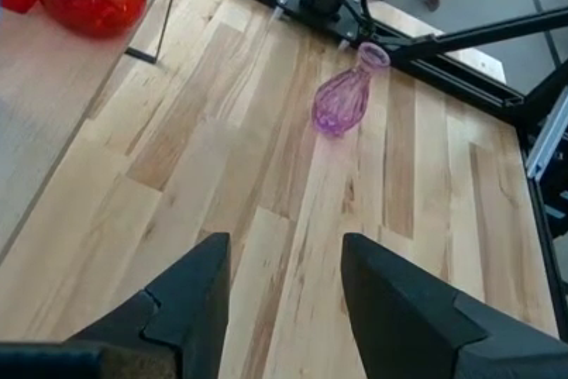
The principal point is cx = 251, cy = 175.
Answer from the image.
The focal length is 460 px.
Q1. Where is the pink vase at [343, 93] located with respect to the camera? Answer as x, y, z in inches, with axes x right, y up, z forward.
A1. (4.1, 3.6, 20.1)

